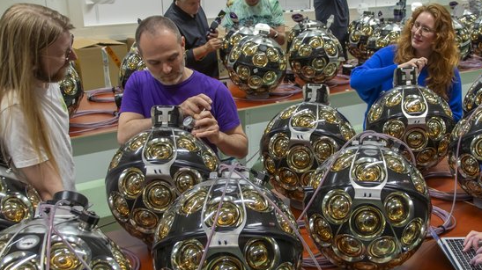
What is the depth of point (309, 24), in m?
4.441
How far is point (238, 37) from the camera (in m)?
4.234
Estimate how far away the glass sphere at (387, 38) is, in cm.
495.3
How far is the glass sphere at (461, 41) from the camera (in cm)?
509.0
